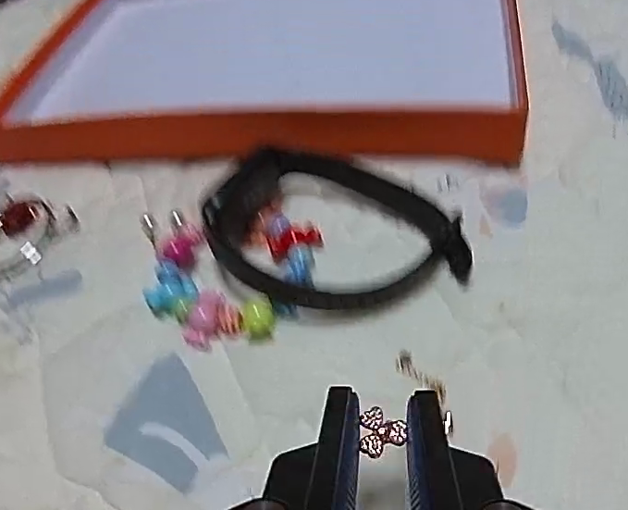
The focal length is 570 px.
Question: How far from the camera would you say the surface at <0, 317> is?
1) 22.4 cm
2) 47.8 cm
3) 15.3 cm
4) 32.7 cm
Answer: 1

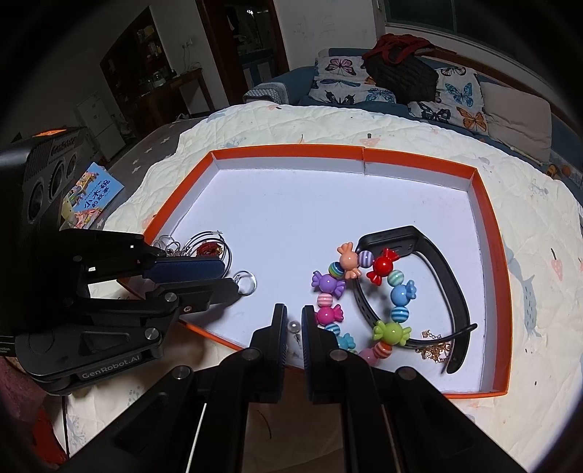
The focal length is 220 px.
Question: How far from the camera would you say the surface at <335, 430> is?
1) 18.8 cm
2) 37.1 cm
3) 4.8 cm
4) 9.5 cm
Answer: 4

